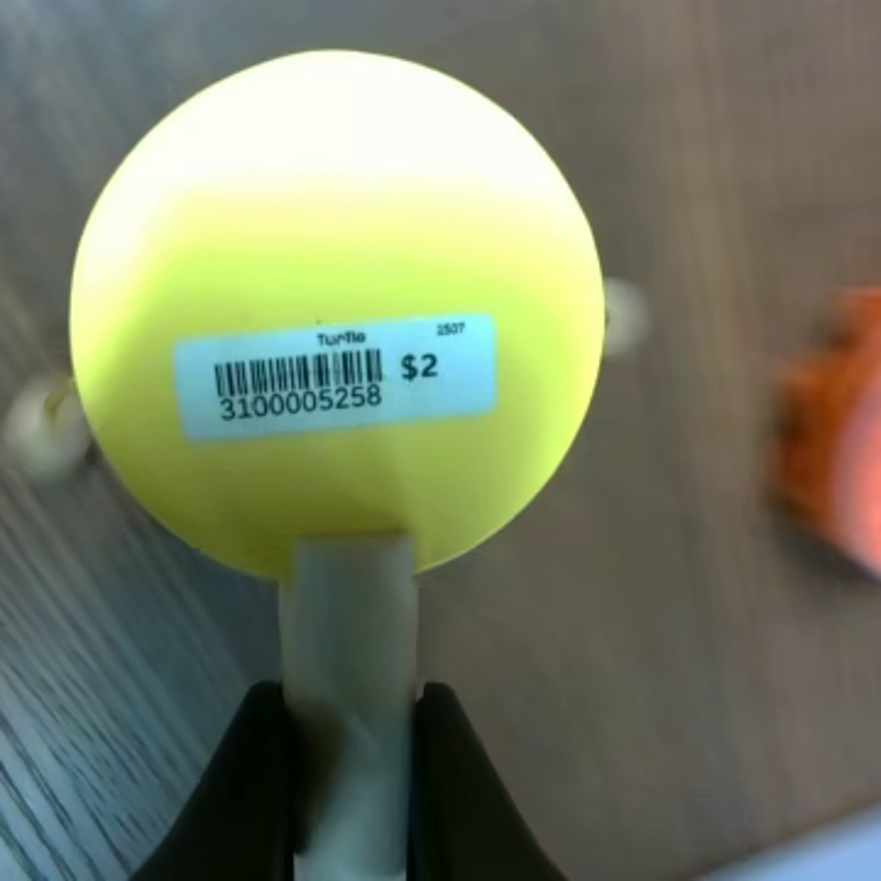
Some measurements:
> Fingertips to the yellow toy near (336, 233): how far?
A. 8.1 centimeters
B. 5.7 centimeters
B. 5.7 centimeters
